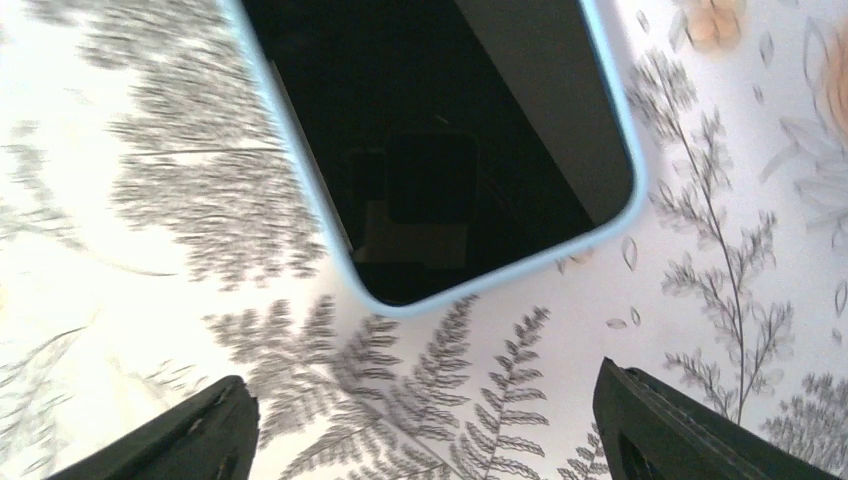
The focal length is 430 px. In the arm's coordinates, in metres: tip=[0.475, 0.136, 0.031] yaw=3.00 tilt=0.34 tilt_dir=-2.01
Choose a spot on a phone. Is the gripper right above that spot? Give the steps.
Phone: at (440, 150)
Spot straight below the gripper: (427, 359)
Gap right in the picture ≈ 0.003 m
Gap up in the picture ≈ 0.055 m
Picture right, in the arm's axes = (cos(yaw), sin(yaw)) = (cos(3.00), sin(3.00)) = (-0.990, 0.141)
Picture up, in the arm's axes = (-sin(yaw), cos(yaw)) = (-0.141, -0.990)
Move = gap right × picture right + gap up × picture up = 0.003 × (-0.990, 0.141) + 0.055 × (-0.141, -0.990) = (-0.011, -0.054) m
Target = tip + move = (0.475, 0.136) + (-0.011, -0.054) = (0.464, 0.082) m
Length of the move = √((-0.011)² + (-0.054)²) = 0.055 m
Lined up (within 0.02 m)? 0.055 ≥ 0.02, so no
